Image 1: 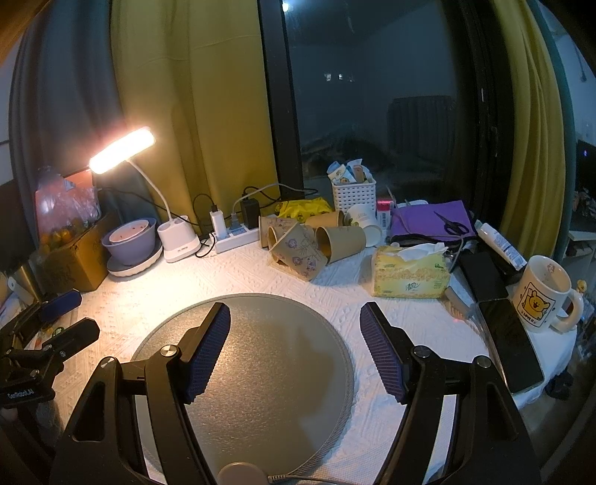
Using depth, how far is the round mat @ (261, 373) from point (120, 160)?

~0.439 m

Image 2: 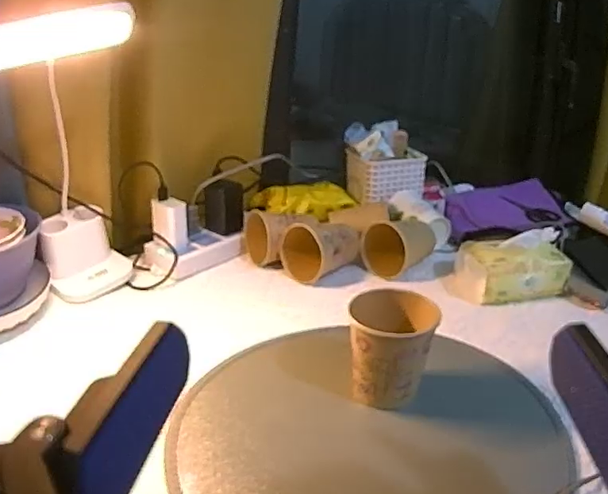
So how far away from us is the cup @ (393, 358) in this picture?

~0.357 m

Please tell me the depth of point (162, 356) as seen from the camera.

~0.110 m

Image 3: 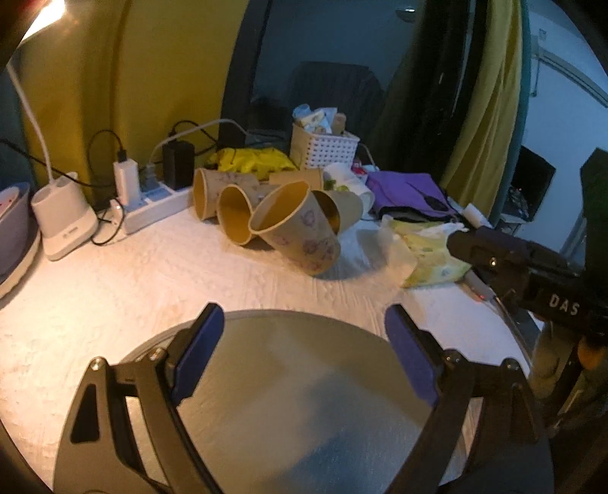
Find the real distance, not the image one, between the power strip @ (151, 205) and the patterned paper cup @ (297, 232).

~0.216 m

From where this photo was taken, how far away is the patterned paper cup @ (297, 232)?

~0.207 m

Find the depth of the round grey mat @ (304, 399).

~0.152 m

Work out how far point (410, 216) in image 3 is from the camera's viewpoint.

~0.388 m

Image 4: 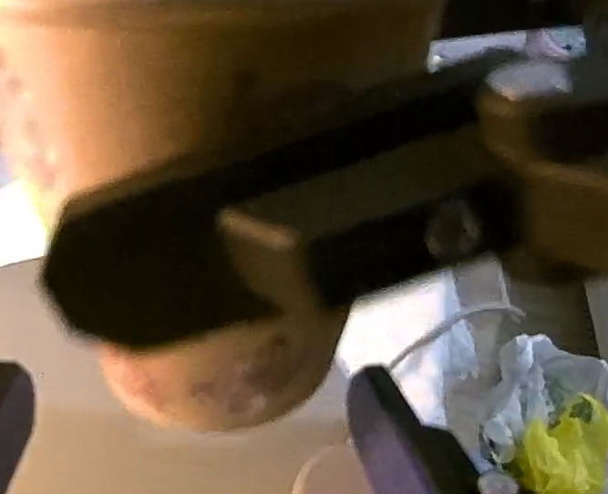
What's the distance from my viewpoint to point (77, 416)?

~0.246 m

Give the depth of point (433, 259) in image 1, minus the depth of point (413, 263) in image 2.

-0.305 m

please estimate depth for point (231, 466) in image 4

~0.232 m

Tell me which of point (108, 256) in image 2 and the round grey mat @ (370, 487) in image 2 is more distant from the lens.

Point (108, 256) in image 2

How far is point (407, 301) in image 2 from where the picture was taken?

~0.405 m

